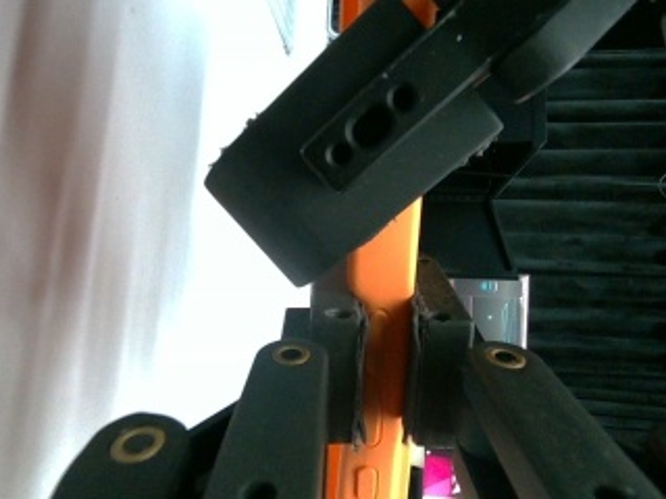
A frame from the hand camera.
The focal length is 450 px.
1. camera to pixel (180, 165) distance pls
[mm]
190 mm
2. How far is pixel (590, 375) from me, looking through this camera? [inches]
87.4 in
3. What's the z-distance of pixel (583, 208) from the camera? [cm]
230.2 cm
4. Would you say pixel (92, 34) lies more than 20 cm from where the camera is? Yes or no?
No
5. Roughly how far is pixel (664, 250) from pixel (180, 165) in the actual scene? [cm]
267.7 cm
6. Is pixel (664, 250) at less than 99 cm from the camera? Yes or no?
No
